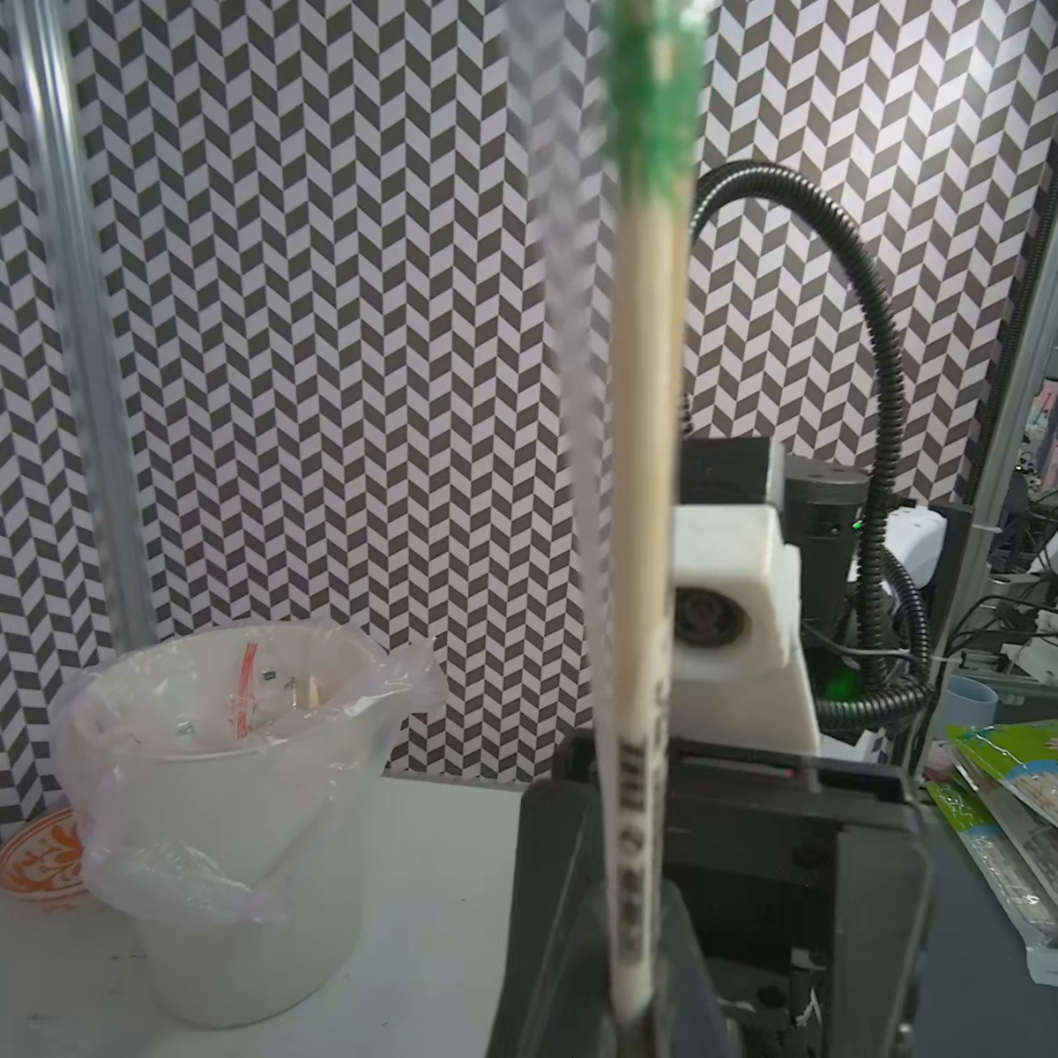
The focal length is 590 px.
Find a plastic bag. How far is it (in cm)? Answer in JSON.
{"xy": [217, 809], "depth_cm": 36.9}
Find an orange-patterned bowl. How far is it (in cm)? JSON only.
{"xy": [34, 868], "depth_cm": 49.8}
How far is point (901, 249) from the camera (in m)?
0.609
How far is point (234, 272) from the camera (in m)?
0.597
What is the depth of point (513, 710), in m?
0.752
